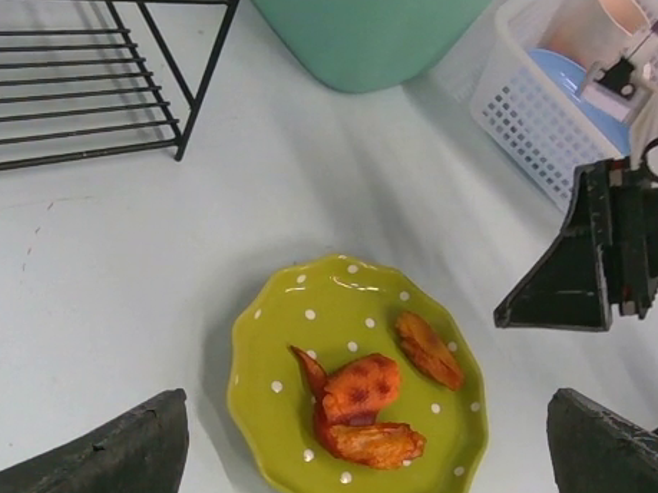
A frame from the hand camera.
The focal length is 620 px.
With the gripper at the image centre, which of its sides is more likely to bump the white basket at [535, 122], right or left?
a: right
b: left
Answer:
a
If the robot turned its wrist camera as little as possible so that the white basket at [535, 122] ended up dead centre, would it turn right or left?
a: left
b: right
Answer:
b
